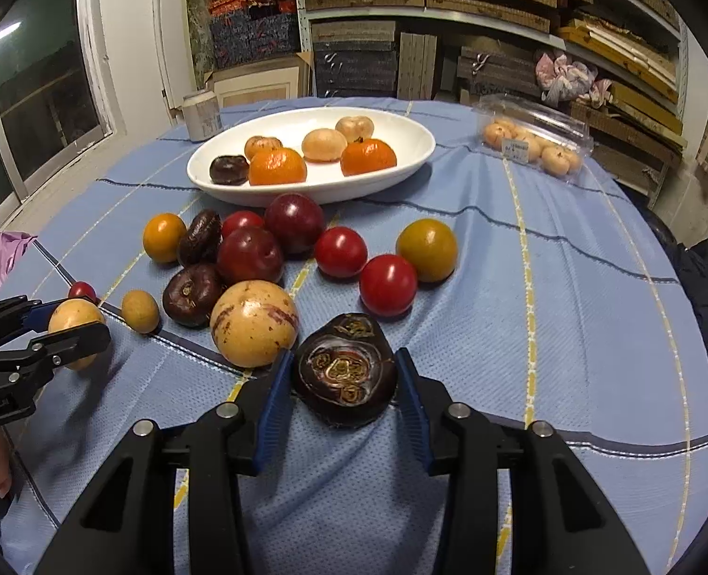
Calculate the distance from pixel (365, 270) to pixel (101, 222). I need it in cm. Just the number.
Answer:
34.5
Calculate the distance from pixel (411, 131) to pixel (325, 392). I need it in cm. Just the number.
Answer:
30.0
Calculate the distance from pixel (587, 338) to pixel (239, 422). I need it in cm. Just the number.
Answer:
19.7
